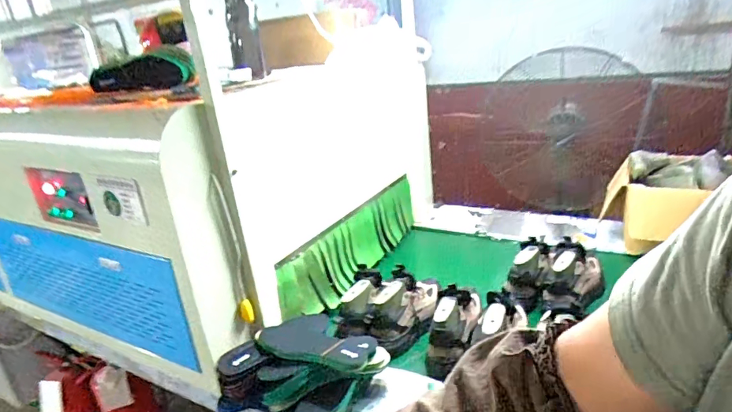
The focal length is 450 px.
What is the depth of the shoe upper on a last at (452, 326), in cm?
110.1
